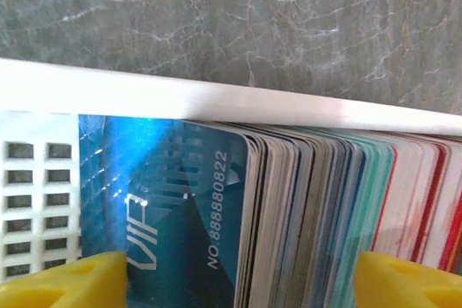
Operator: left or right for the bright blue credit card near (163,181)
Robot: left
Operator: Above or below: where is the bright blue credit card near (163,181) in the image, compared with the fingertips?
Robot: above
